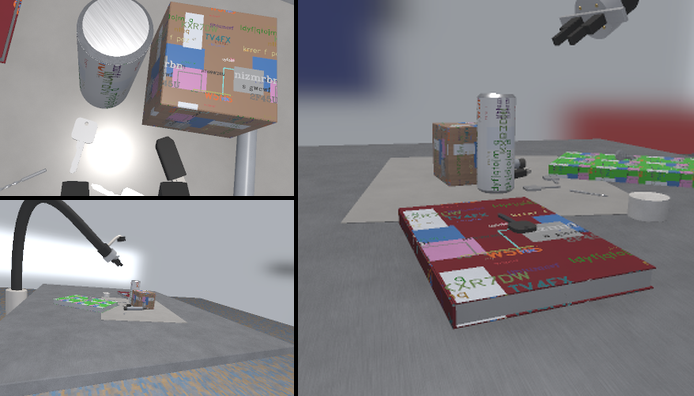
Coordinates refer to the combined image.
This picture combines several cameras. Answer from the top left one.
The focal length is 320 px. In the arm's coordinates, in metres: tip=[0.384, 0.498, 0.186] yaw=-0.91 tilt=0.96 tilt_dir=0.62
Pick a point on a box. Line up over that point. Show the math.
Box: pixel (212, 72)
Spot straight below the gripper: (99, 187)
Error right in the image: about 0.088 m
Error up in the image: about 0.090 m
Image right, in the arm's axes = (cos(yaw), sin(yaw)) = (cos(-0.91), sin(-0.91)) = (0.614, -0.790)
Image up, in the arm's axes = (-sin(yaw), cos(yaw)) = (0.790, 0.614)
Move = error right * image right + error up * image up = 0.088 * (0.614, -0.790) + 0.090 * (0.790, 0.614) = (0.125, -0.014) m
Goal = tip + move = (0.384, 0.498) + (0.125, -0.014) = (0.509, 0.484) m
Length of the move = sqrt(0.125^2 + (-0.014)^2) = 0.126 m
Lined up already (within 0.02 m)? 0.126 >= 0.02, so no
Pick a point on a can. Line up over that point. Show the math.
Can: pixel (112, 47)
Spot straight below the gripper: (99, 187)
Error right in the image: about 0.002 m
Error up in the image: about 0.089 m
Image right, in the arm's axes = (cos(yaw), sin(yaw)) = (cos(-0.91), sin(-0.91)) = (0.614, -0.790)
Image up, in the arm's axes = (-sin(yaw), cos(yaw)) = (0.790, 0.614)
Move = error right * image right + error up * image up = 0.002 * (0.614, -0.790) + 0.089 * (0.790, 0.614) = (0.072, 0.053) m
Goal = tip + move = (0.384, 0.498) + (0.072, 0.053) = (0.456, 0.551) m
Length of the move = sqrt(0.072^2 + 0.053^2) = 0.089 m
Lined up already (within 0.02 m)? 0.089 >= 0.02, so no
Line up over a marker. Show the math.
Marker: pixel (244, 179)
Spot straight below the gripper: (99, 187)
Error right in the image: about 0.139 m
Error up in the image: about 0.009 m
Image right, in the arm's axes = (cos(yaw), sin(yaw)) = (cos(-0.91), sin(-0.91)) = (0.614, -0.790)
Image up, in the arm's axes = (-sin(yaw), cos(yaw)) = (0.790, 0.614)
Move = error right * image right + error up * image up = 0.139 * (0.614, -0.790) + 0.009 * (0.790, 0.614) = (0.092, -0.104) m
Goal = tip + move = (0.384, 0.498) + (0.092, -0.104) = (0.476, 0.394) m
Length of the move = sqrt(0.092^2 + (-0.104)^2) = 0.139 m
Lined up already (within 0.02 m)? 0.139 >= 0.02, so no
